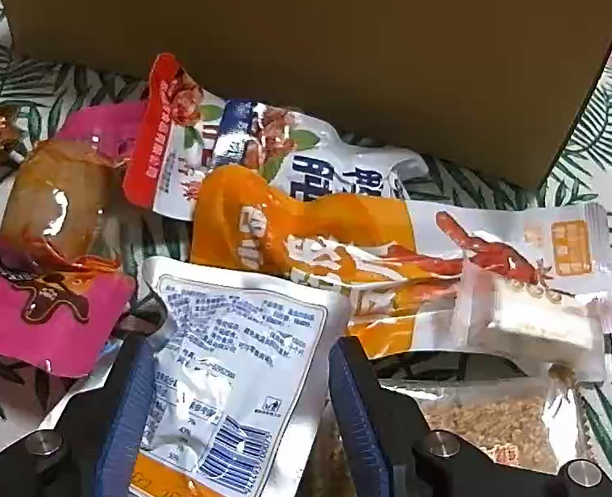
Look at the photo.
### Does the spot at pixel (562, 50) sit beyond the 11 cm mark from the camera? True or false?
True.

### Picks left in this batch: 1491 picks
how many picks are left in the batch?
There are 1491 picks left in the batch.

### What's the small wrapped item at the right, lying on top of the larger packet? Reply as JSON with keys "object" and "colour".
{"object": "small block-shaped item in a clear wrapper", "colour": "white"}

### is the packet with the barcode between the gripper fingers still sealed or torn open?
It looks sealed, with no tear visible.

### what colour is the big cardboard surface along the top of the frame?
It's brown.

